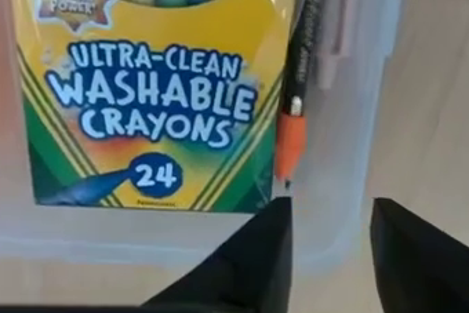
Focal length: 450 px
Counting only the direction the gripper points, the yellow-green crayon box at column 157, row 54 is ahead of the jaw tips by 1.9 centimeters.
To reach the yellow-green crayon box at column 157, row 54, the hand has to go left.
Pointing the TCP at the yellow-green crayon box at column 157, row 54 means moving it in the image up.
